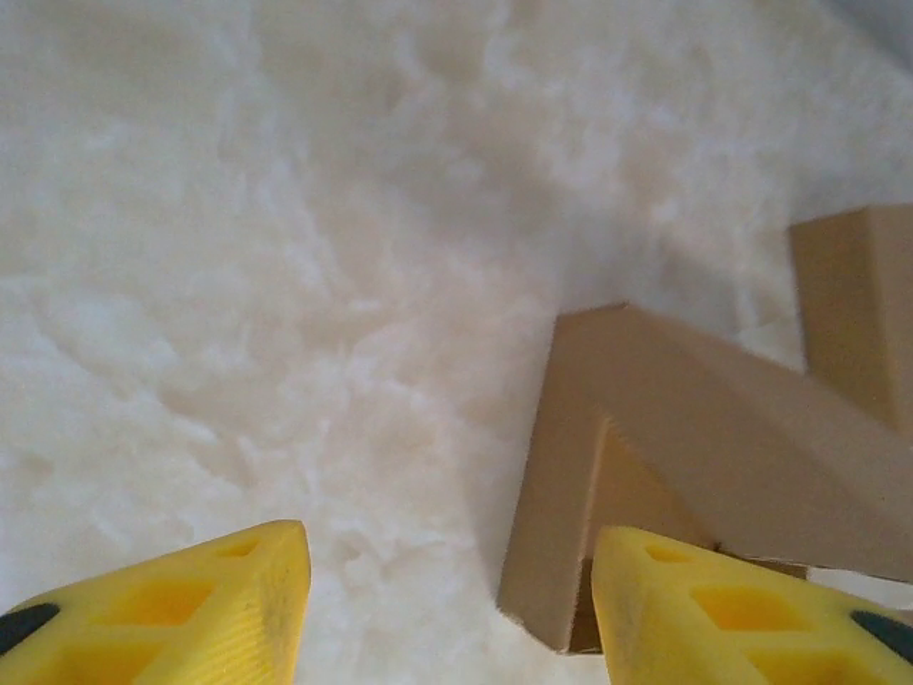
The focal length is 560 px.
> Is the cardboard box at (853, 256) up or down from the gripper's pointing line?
Move the gripper down.
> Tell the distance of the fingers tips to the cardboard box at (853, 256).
Close to 36.9 centimetres.
